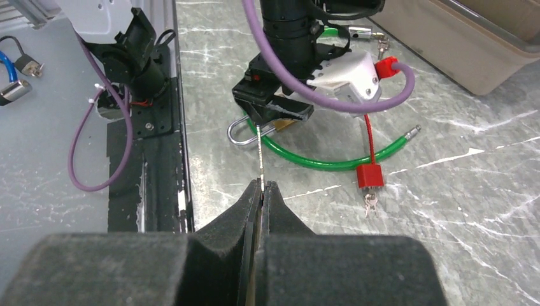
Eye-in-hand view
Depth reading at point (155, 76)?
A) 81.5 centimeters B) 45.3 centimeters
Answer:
B
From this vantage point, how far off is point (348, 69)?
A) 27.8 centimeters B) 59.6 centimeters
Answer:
A
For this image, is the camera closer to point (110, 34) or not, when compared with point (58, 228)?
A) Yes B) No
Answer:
A
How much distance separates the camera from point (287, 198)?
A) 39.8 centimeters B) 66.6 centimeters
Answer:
A
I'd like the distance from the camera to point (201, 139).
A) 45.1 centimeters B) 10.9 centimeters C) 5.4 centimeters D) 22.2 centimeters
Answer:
A
